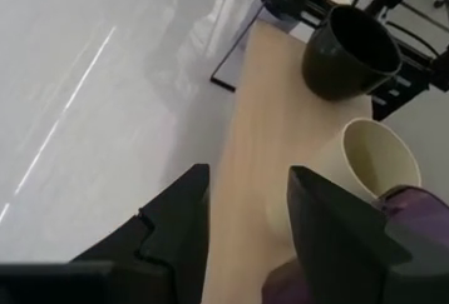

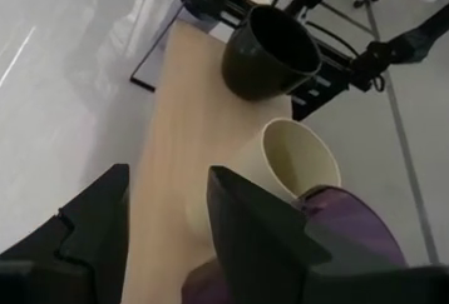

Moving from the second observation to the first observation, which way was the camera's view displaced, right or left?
left
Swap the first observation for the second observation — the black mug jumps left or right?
left
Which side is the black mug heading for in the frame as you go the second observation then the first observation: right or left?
right
